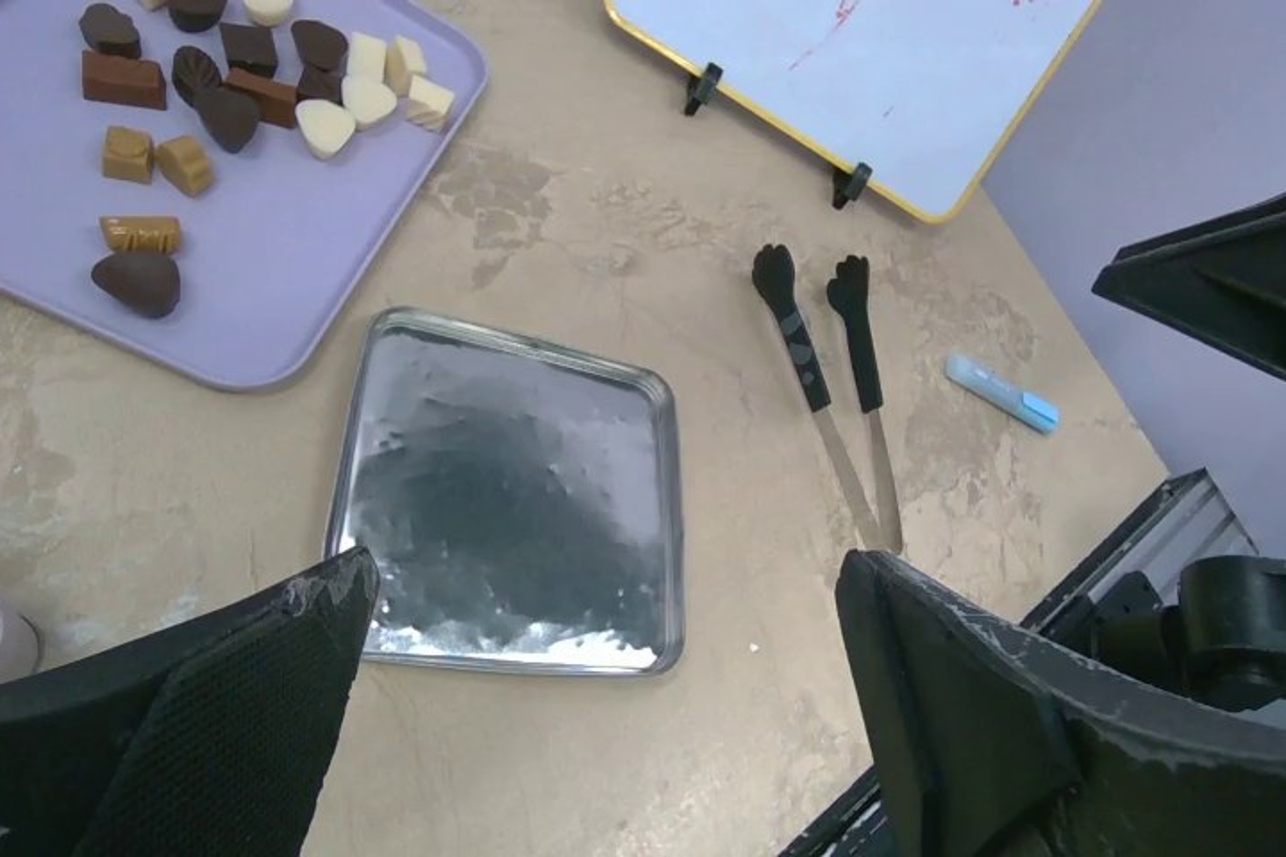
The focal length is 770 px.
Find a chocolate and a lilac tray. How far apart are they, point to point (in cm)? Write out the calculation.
Chocolate: at (133, 275), depth ≈ 35.0 cm
Lilac tray: at (8, 195), depth ≈ 35.7 cm
Offset across the image ≈ 7.5 cm
Depth offset = 35.7 - 35.0 = 0.7 cm
Distance = √(offset across the image² + depth offset²) = √(7.5² + 0.7²) = 7.5 cm
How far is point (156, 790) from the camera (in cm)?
8.2
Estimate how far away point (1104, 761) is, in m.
0.07
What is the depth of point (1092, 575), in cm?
61.6
